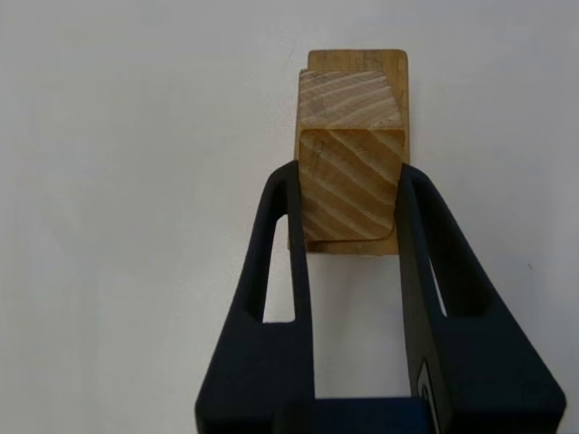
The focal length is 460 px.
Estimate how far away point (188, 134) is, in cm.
17.1
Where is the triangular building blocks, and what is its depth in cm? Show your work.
Location: (352, 169)
Edge pixels: (350, 72), (350, 240)
Apparent size = 240 − 72 = 168 px
True size ≈ 4.5 cm
Depth = focal length × true size ÷ apparent size = 460 × 4.5 ÷ 168 = 12.3 cm
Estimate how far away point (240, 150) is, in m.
0.17
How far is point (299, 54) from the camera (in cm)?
17.5
